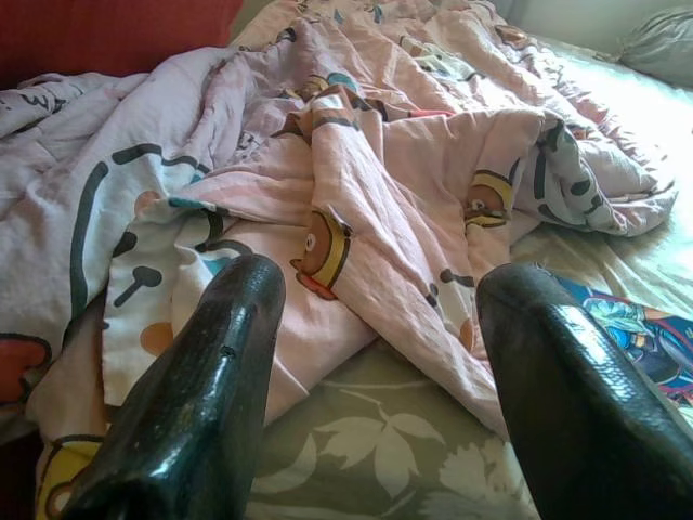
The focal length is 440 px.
Give the 3D distance separating point [109, 147] and the folds at pixel [356, 183].
A: 34.9 cm B: 115.0 cm C: 63.4 cm D: 19.2 cm
=> D
Which is nearest the camera out of point [332, 204] and point [485, 174]?
A: point [485, 174] B: point [332, 204]
=> B
What's the 3D distance point [266, 230] to point [485, 174]?
A: 11.8 cm B: 21.8 cm C: 75.0 cm D: 40.5 cm
=> B
So how far away from us is the folds at pixel [356, 183] in this picture?
A: 11.6 cm B: 20.4 cm C: 36.0 cm D: 6.6 cm
=> C
Estimate depth: point [245, 306].
A: 2.0 cm B: 3.9 cm C: 7.6 cm D: 14.6 cm
=> C
